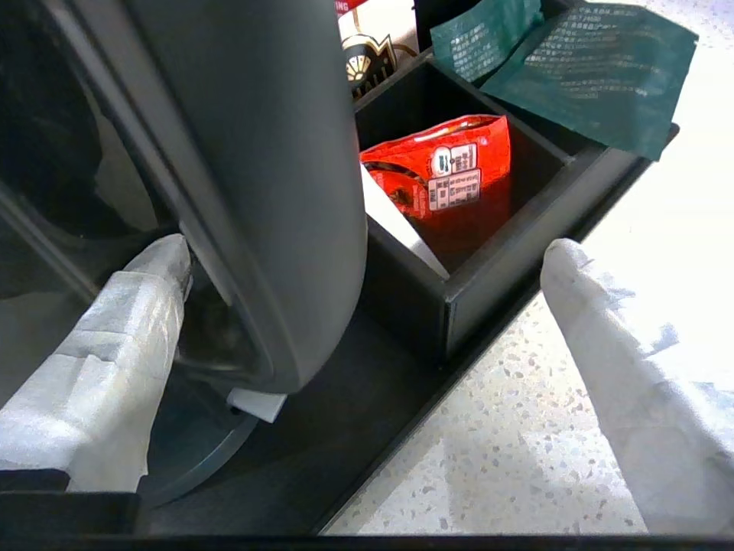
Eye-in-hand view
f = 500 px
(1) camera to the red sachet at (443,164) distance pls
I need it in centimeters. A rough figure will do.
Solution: 21cm
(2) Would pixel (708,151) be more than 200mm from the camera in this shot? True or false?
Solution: True
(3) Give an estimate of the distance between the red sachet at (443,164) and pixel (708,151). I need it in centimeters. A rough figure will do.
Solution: 16cm
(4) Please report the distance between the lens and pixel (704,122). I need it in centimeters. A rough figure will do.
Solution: 28cm
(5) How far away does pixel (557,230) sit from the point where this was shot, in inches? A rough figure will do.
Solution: 8in
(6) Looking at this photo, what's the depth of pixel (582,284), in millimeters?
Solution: 120mm
